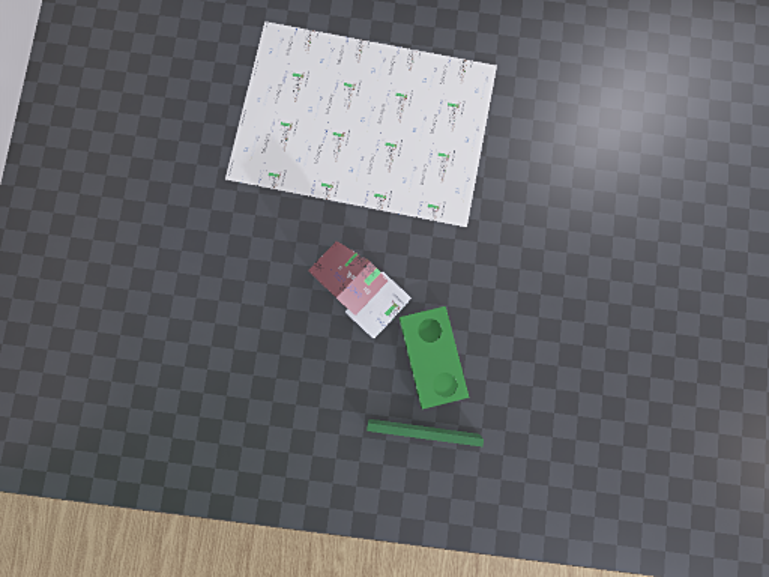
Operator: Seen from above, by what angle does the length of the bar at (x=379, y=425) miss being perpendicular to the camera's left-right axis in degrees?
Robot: 83
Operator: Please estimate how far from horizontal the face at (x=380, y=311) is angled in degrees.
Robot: 1
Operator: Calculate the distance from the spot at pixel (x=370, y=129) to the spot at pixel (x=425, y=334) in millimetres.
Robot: 258
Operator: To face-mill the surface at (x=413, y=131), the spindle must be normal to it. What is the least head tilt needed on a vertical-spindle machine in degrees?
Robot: 0
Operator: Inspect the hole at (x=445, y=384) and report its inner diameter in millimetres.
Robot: 27
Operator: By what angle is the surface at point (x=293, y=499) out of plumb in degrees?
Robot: 90
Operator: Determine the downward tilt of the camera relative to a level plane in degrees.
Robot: 84
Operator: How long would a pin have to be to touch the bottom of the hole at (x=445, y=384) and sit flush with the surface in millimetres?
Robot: 4
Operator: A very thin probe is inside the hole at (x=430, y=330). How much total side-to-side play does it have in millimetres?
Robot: 27
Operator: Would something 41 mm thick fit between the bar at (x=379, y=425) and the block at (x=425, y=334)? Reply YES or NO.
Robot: NO
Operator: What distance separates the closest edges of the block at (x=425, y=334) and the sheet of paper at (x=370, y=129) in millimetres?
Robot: 100
